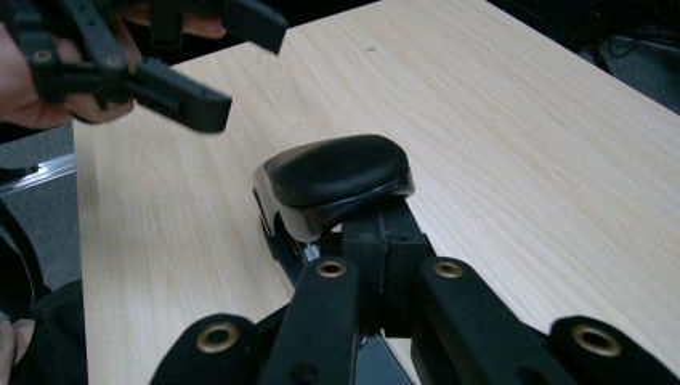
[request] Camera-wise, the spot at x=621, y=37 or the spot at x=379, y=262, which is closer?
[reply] The spot at x=379, y=262
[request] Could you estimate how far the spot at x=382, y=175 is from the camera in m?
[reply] 0.10 m
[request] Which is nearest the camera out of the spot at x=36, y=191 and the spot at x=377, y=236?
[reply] The spot at x=377, y=236
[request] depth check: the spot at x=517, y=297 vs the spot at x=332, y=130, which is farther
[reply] The spot at x=332, y=130
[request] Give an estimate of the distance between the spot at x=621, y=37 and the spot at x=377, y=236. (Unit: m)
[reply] 1.97 m
